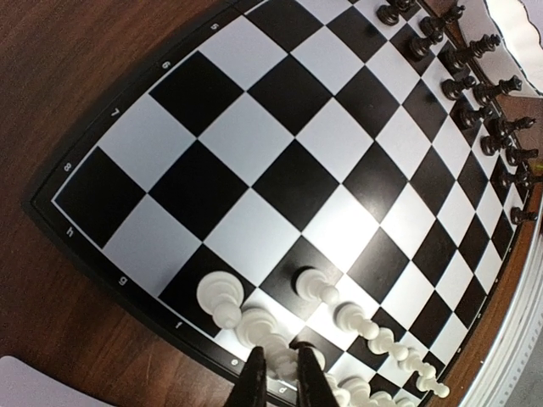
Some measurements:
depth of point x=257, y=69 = 12.4 cm.
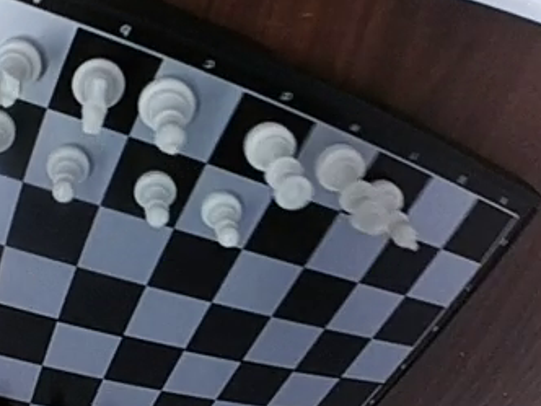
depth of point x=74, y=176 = 18.5 cm.
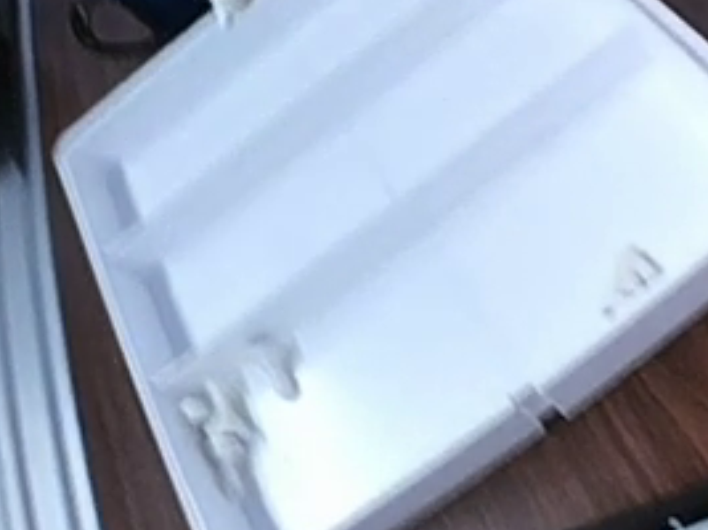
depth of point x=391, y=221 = 37.5 cm.
